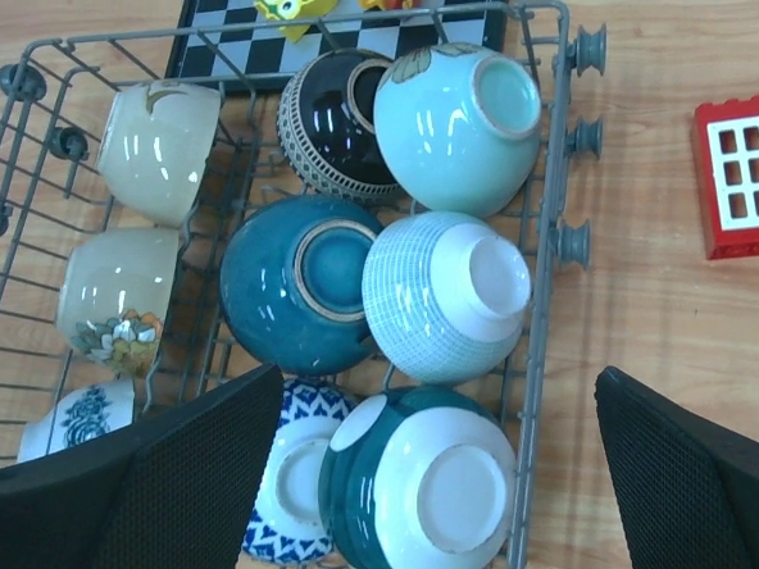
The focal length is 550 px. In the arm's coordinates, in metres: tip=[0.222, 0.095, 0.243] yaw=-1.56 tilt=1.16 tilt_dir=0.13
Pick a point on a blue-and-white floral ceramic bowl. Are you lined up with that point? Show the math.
Blue-and-white floral ceramic bowl: at (289, 538)
Where the gripper would land, going straight down: (522, 417)
Offset right in the image ~ -0.137 m
Offset up in the image ~ -0.064 m
Image right, in the arm's axes = (cos(yaw), sin(yaw)) = (cos(-1.56), sin(-1.56)) = (0.011, -1.000)
Image up, in the arm's axes = (-sin(yaw), cos(yaw)) = (1.000, 0.011)
Move = offset right * image right + offset up * image up = -0.137 * (0.011, -1.000) + (-0.064) * (1.000, 0.011) = (-0.066, 0.136) m
Goal = tip + move = (0.222, 0.095) + (-0.066, 0.136) = (0.156, 0.231) m
Length of the move = sqrt((-0.066)**2 + 0.136**2) = 0.151 m
Lined up (within 0.02 m)? 0.151 >= 0.02, so no
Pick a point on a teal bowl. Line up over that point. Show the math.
Teal bowl: at (417, 486)
Where the gripper would land, going straight down: (522, 417)
Offset right in the image ~ -0.050 m
Offset up in the image ~ -0.033 m
Image right, in the arm's axes = (cos(yaw), sin(yaw)) = (cos(-1.56), sin(-1.56)) = (0.011, -1.000)
Image up, in the arm's axes = (-sin(yaw), cos(yaw)) = (1.000, 0.011)
Move = offset right * image right + offset up * image up = -0.050 * (0.011, -1.000) + (-0.033) * (1.000, 0.011) = (-0.034, 0.050) m
Goal = tip + move = (0.222, 0.095) + (-0.034, 0.050) = (0.188, 0.145) m
Length of the move = sqrt((-0.034)**2 + 0.050**2) = 0.060 m
Lined up before the move (within 0.02 m)? 0.060 >= 0.02, so no
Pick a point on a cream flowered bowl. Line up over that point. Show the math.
Cream flowered bowl: at (122, 265)
Where the gripper would land, going straight down: (522, 417)
Offset right in the image ~ -0.264 m
Offset up in the image ~ 0.104 m
Image right, in the arm's axes = (cos(yaw), sin(yaw)) = (cos(-1.56), sin(-1.56)) = (0.011, -1.000)
Image up, in the arm's axes = (-sin(yaw), cos(yaw)) = (1.000, 0.011)
Move = offset right * image right + offset up * image up = -0.264 * (0.011, -1.000) + 0.104 * (1.000, 0.011) = (0.101, 0.265) m
Goal = tip + move = (0.222, 0.095) + (0.101, 0.265) = (0.323, 0.360) m
Length of the move = sqrt(0.101**2 + 0.265**2) = 0.284 m
Lined up before the move (within 0.02 m)? 0.284 >= 0.02, so no
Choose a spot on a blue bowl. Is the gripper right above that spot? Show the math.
Blue bowl: at (299, 246)
Where the gripper would land, going straight down: (522, 417)
Offset right in the image ~ -0.120 m
Offset up in the image ~ 0.095 m
Image right, in the arm's axes = (cos(yaw), sin(yaw)) = (cos(-1.56), sin(-1.56)) = (0.011, -1.000)
Image up, in the arm's axes = (-sin(yaw), cos(yaw)) = (1.000, 0.011)
Move = offset right * image right + offset up * image up = -0.120 * (0.011, -1.000) + 0.095 * (1.000, 0.011) = (0.094, 0.121) m
Goal = tip + move = (0.222, 0.095) + (0.094, 0.121) = (0.316, 0.216) m
Length of the move = sqrt(0.094**2 + 0.121**2) = 0.153 m
Lined up (within 0.02 m)? 0.153 >= 0.02, so no
